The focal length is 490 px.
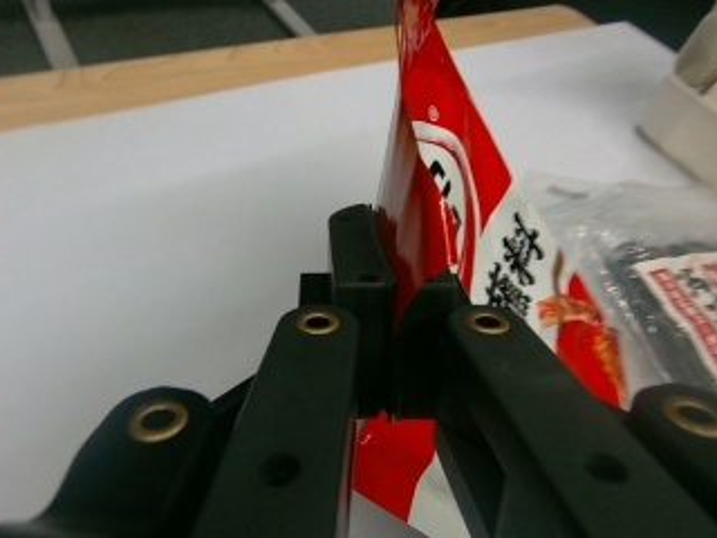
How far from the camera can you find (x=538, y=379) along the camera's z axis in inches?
2.58

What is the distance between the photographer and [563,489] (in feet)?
0.161

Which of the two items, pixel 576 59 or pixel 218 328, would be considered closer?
pixel 218 328

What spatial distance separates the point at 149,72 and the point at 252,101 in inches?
2.99

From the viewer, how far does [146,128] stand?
271 millimetres

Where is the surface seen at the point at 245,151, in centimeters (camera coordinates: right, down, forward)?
(-6.6, -6.9, 28.1)

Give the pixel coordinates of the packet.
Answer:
[449, 191]

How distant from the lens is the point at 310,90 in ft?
1.095

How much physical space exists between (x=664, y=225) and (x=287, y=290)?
0.244 metres

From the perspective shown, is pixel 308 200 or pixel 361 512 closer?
pixel 361 512

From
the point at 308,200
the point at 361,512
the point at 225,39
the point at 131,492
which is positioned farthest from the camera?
the point at 225,39

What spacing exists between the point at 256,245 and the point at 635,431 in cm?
20.1

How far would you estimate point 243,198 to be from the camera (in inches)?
10.15

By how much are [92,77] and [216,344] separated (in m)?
0.215

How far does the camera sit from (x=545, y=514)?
51 millimetres

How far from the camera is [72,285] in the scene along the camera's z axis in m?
0.203

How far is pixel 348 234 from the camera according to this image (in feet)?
0.364

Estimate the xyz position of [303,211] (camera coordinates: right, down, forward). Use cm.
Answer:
(-3.0, -3.1, 26.3)
